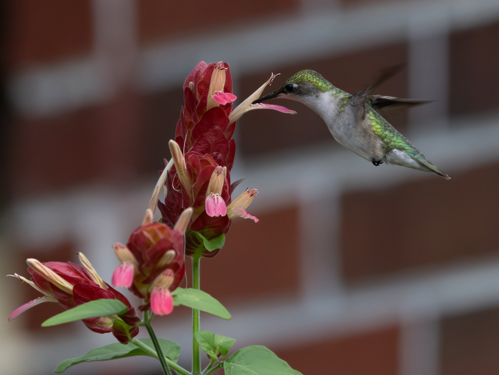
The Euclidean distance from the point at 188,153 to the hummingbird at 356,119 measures 9.6 centimetres.
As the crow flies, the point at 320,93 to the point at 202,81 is 10.3 centimetres.
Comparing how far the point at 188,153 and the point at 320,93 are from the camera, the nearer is the point at 188,153.
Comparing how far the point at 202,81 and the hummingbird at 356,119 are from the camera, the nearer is the point at 202,81.
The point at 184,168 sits 31.2 centimetres from the camera.
